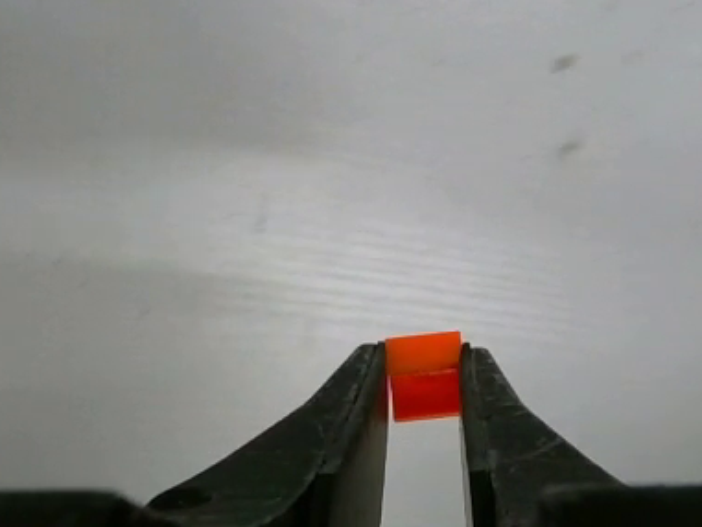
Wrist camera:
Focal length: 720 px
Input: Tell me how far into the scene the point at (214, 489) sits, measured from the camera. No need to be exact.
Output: As far as I can tell, the point at (214, 489) is 78 mm from the camera.
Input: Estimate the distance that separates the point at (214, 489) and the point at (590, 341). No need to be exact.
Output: From the point at (214, 489) to the point at (590, 341) it is 204 mm.
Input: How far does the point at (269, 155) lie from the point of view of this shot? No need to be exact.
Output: The point at (269, 155) sits 203 mm from the camera.
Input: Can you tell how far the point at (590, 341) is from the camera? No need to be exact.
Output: The depth of the point at (590, 341) is 255 mm.
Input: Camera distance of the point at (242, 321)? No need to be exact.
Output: The distance from the camera to the point at (242, 321) is 219 mm.
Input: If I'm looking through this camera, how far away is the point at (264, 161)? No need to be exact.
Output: In camera coordinates, the point at (264, 161) has a depth of 203 mm.
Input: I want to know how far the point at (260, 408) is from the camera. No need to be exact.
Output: The distance between the lens and the point at (260, 408) is 232 mm.
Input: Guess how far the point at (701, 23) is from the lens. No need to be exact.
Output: From the lens, the point at (701, 23) is about 218 mm away.
